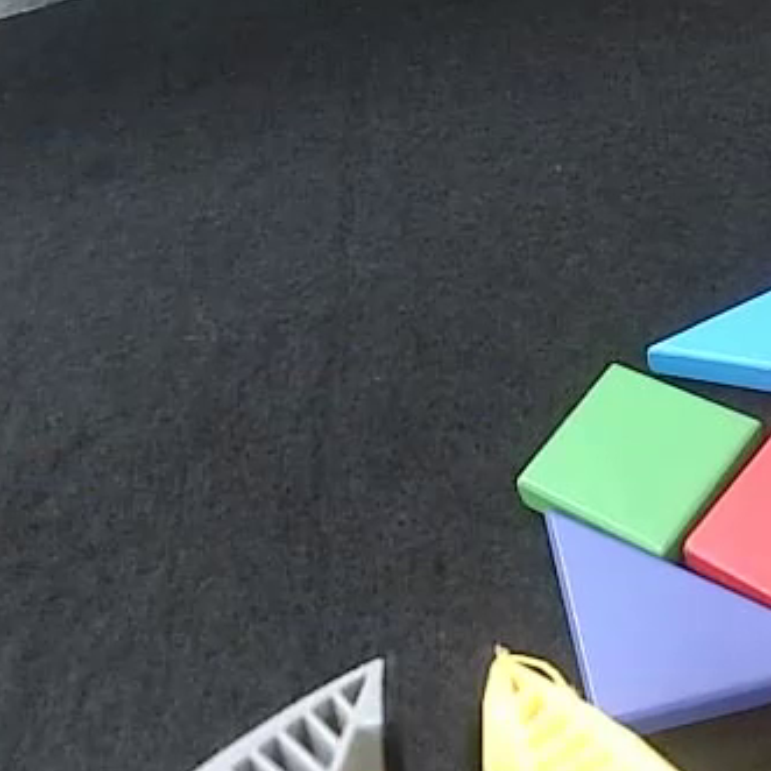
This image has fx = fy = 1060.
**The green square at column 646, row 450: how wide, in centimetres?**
3.4 cm

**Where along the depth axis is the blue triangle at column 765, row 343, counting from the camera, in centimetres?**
21.8 cm

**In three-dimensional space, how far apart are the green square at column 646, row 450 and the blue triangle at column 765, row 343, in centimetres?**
3.6 cm

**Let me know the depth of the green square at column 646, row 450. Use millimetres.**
207 mm

